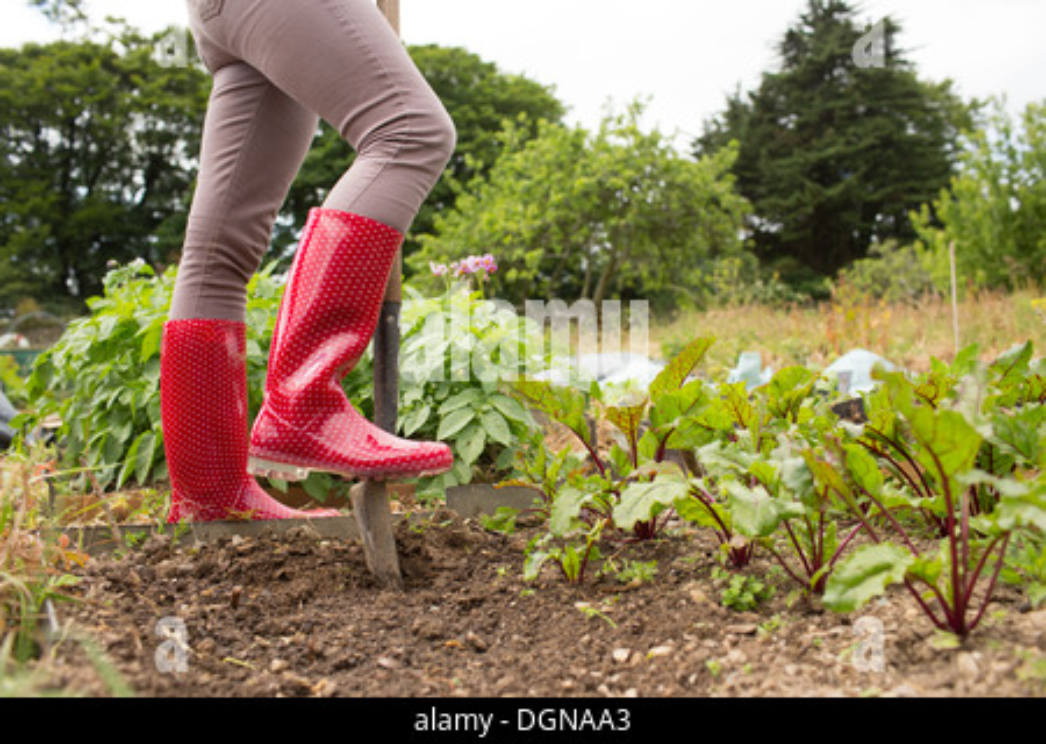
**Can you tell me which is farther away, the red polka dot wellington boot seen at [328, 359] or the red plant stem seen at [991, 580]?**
the red polka dot wellington boot

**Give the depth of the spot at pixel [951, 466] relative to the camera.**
about 1.27 m

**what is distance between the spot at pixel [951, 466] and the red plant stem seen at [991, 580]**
about 0.19 m

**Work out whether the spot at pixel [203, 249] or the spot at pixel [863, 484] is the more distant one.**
the spot at pixel [203, 249]

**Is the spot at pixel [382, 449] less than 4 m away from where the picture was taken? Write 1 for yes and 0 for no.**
1

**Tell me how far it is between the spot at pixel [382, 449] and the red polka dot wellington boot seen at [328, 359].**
about 0.16 m

